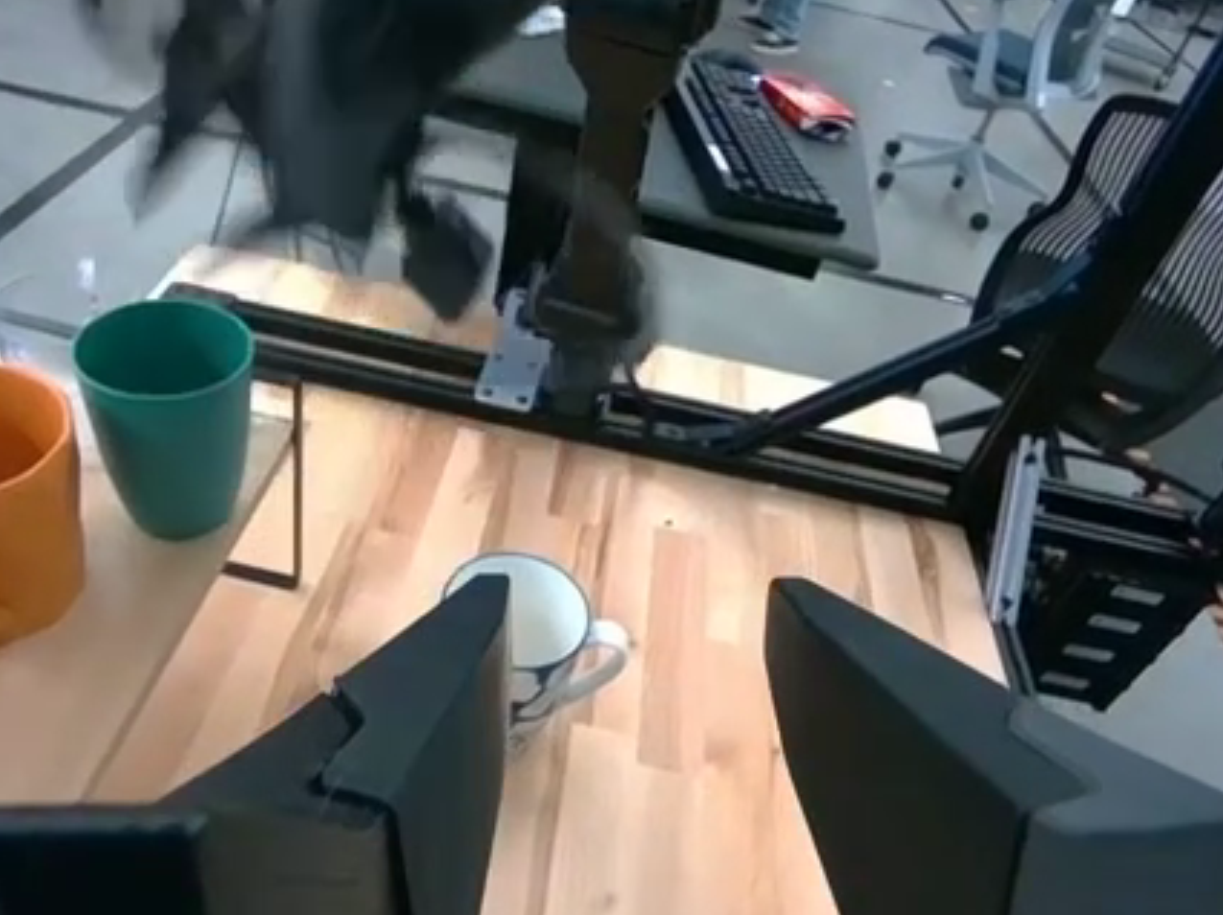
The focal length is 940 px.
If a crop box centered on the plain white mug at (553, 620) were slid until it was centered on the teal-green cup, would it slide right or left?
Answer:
Left.
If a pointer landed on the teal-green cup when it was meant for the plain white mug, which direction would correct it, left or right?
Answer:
Right.
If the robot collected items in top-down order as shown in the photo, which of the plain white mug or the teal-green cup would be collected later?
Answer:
The plain white mug.
